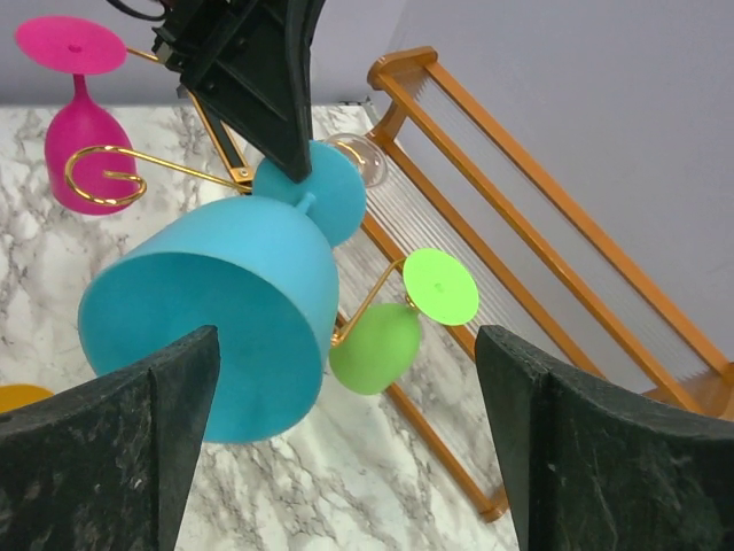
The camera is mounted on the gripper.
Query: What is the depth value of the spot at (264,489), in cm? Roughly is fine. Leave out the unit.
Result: 52
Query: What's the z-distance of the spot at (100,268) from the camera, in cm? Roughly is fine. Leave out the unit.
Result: 58
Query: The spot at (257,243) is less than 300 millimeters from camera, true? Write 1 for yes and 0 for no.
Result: 1
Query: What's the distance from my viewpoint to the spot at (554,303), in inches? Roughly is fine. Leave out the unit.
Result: 24
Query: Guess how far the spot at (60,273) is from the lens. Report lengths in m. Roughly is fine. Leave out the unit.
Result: 0.55
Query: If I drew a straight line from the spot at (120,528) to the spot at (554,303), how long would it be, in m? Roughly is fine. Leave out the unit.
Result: 0.60
